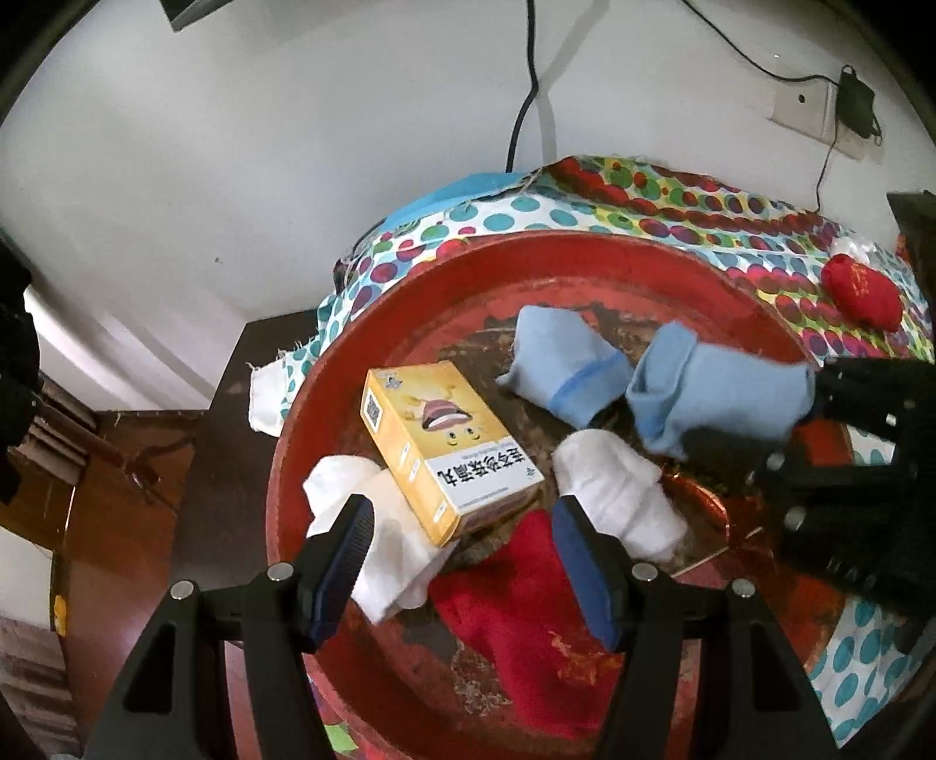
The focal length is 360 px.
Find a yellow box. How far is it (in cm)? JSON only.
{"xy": [460, 470], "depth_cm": 14.4}
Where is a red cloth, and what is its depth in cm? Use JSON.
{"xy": [512, 605], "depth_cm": 12.0}
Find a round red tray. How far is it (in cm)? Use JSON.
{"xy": [404, 684], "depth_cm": 13.9}
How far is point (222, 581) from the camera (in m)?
0.33
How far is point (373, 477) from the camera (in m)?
0.16
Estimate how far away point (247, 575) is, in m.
0.33
